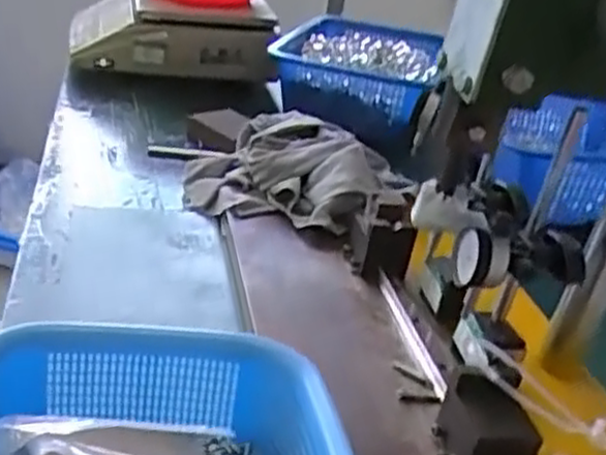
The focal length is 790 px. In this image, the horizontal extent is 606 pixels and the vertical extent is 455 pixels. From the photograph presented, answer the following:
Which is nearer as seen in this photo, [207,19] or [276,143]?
[276,143]

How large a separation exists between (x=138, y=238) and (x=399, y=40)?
0.615 meters

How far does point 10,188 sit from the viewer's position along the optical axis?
2.267 m

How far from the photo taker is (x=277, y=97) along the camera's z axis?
1187mm

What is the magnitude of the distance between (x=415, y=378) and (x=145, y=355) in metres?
0.199

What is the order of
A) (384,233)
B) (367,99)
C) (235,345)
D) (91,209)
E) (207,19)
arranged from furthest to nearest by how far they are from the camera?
(207,19) > (367,99) > (91,209) > (384,233) > (235,345)

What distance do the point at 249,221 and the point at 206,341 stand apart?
0.966 feet

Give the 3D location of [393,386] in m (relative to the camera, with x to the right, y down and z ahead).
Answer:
(0.062, 0.110, 0.551)

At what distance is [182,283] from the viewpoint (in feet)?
2.217

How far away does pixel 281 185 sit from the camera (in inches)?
30.77

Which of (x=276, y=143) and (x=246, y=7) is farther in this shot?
(x=246, y=7)

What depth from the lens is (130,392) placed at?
483 mm

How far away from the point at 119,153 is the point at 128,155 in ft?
0.072

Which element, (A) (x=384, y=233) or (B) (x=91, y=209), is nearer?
(A) (x=384, y=233)

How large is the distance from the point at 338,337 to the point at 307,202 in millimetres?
195

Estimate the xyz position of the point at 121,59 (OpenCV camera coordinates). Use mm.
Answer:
(-265, -245, 1146)

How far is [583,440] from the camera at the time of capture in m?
0.514

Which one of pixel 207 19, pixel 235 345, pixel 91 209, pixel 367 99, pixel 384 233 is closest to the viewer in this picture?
pixel 235 345

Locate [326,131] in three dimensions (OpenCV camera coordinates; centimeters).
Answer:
(2.3, -10.0, 85.4)

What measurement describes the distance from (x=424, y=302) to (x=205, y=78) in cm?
63.2

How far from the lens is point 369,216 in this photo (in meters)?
0.699

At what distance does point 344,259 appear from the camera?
708 millimetres

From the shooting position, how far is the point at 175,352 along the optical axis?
47.4 cm
